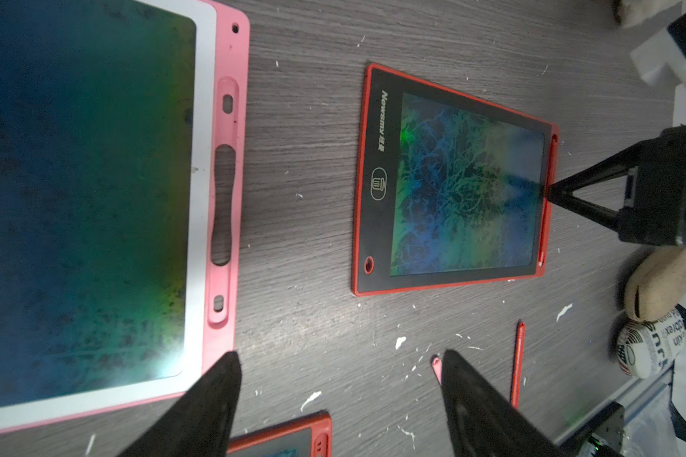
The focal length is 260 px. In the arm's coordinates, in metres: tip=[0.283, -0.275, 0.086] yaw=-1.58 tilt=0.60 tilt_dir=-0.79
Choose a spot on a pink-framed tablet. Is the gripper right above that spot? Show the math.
Pink-framed tablet: at (239, 118)
Going straight down, the gripper lands at: (283, 305)
Gap right in the image: about -0.024 m
Gap up in the image: about 0.100 m
Image right, in the arm's axes = (cos(yaw), sin(yaw)) = (cos(-1.58), sin(-1.58)) = (-0.009, -1.000)
Image up, in the arm's axes = (-sin(yaw), cos(yaw)) = (1.000, -0.009)
Move = gap right * image right + gap up * image up = -0.024 * (-0.009, -1.000) + 0.100 * (1.000, -0.009) = (0.100, 0.023) m
Target = tip + move = (0.283, -0.275) + (0.100, 0.023) = (0.383, -0.252) m
Distance to move = sqrt(0.100^2 + 0.023^2) = 0.103 m
Lined up (within 0.02 m)? 0.103 >= 0.02, so no
